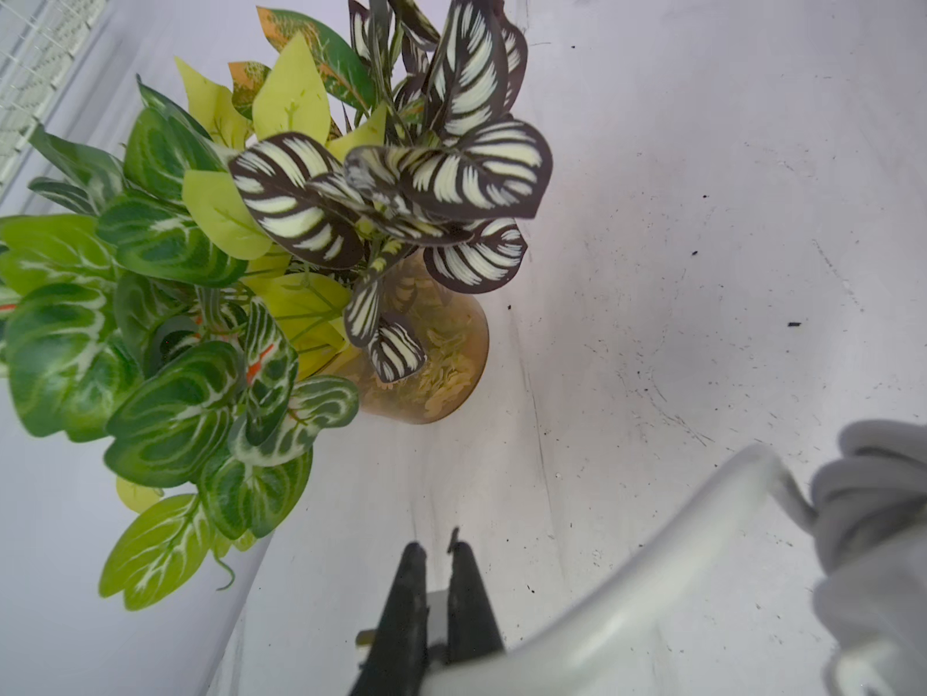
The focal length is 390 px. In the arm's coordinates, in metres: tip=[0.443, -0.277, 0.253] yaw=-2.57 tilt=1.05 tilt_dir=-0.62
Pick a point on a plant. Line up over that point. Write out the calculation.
Plant: at (159, 325)
Spot straight below the gripper: (442, 564)
Error right in the picture: about -0.119 m
Error up in the picture: about 0.083 m
Picture right, in the arm's axes = (cos(yaw), sin(yaw)) = (cos(-2.57), sin(-2.57)) = (-0.841, -0.541)
Picture up, in the arm's axes = (-sin(yaw), cos(yaw)) = (0.541, -0.841)
Move = error right * picture right + error up * picture up = -0.119 * (-0.841, -0.541) + 0.083 * (0.541, -0.841) = (0.145, -0.005) m
Target = tip + move = (0.443, -0.277) + (0.145, -0.005) = (0.588, -0.282) m
Length of the move = sqrt(0.145^2 + (-0.005)^2) = 0.145 m
Lined up to begin with (within 0.02 m)? 0.145 >= 0.02, so no
